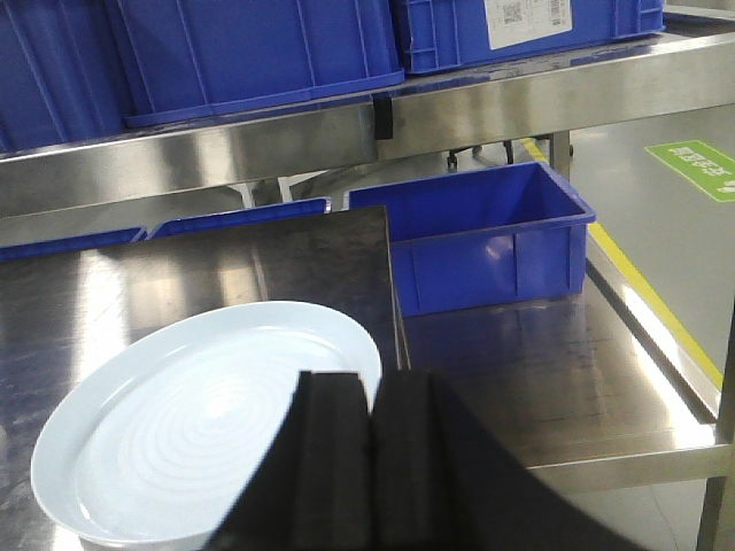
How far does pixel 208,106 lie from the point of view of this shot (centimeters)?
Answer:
About 66.0 cm.
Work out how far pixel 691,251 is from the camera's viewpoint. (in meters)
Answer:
About 1.930 m.
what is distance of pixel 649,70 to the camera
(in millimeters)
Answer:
About 504 mm.
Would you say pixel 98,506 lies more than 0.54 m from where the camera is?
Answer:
No.
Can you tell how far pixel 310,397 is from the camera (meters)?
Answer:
About 0.103 m.
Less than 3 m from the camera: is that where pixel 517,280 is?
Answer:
Yes.
